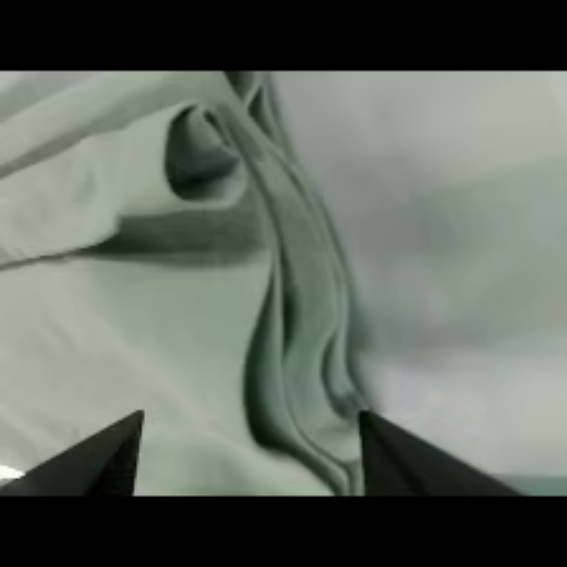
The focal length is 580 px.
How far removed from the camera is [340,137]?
0.156 m

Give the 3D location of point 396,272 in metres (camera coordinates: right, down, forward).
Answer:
(0.042, -0.012, 0.163)

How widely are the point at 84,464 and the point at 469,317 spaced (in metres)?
0.107

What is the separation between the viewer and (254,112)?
0.550ft

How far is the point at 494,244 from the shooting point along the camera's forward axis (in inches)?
5.63

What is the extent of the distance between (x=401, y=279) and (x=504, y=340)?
0.032 meters

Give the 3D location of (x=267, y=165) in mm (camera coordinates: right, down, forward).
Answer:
(6, -44, 171)

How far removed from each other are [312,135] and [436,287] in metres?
0.054

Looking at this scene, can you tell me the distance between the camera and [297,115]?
0.527ft

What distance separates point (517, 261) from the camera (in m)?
0.141

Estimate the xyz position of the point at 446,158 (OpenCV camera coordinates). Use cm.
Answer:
(4.9, -3.9, 14.2)

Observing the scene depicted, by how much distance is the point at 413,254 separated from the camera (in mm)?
158

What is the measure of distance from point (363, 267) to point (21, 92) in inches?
5.62

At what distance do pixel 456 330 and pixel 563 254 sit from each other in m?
0.033

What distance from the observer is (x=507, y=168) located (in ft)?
0.445

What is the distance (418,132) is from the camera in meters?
0.144

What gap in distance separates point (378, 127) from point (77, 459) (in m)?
0.116

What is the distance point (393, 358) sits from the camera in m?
0.176
